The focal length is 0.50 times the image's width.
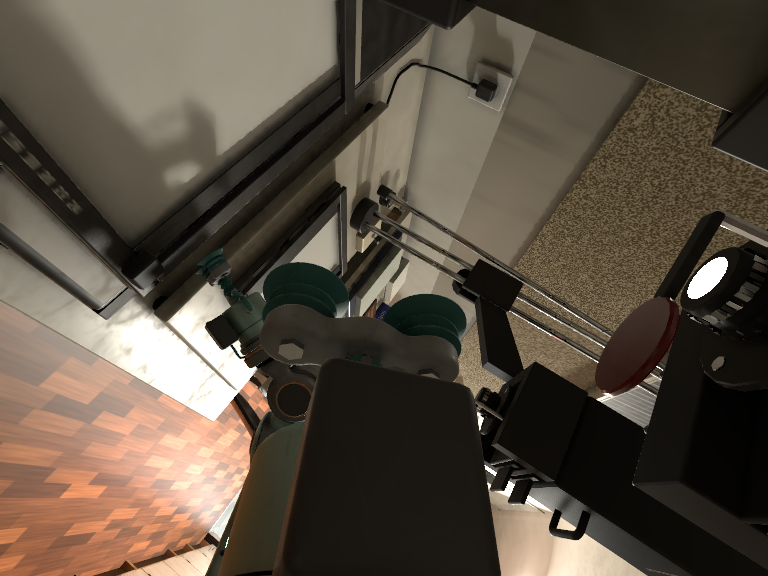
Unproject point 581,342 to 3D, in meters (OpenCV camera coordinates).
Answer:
(0.682, 0.188, 1.362)

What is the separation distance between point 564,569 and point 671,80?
3466mm

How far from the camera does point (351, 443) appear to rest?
6.4cm

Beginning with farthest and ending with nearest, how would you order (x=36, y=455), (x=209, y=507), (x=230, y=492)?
(x=230, y=492) → (x=209, y=507) → (x=36, y=455)

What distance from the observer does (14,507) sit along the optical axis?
5.239 feet

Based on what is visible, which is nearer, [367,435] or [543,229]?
[367,435]

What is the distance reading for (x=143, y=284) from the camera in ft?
1.153

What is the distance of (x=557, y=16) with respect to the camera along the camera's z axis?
1.326 feet

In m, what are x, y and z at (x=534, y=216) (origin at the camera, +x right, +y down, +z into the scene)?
(0.414, -0.197, 1.085)

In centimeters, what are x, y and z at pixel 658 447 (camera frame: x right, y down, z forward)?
(18.2, 10.6, 26.1)

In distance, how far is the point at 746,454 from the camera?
23.7 cm

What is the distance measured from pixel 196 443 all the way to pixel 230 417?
342 mm

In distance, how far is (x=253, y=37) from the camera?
0.351m

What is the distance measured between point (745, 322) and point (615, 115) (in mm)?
725

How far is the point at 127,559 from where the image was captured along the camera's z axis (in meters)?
2.855

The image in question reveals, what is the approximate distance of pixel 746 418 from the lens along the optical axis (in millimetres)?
247

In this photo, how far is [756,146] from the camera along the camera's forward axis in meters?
0.367

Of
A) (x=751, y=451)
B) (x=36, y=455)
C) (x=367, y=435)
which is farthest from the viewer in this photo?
(x=36, y=455)

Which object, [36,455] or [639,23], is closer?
[639,23]

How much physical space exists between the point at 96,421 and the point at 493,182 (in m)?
1.932

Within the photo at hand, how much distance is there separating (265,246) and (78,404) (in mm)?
1519

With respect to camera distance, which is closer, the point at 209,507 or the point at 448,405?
the point at 448,405

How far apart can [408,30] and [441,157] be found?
51.1cm
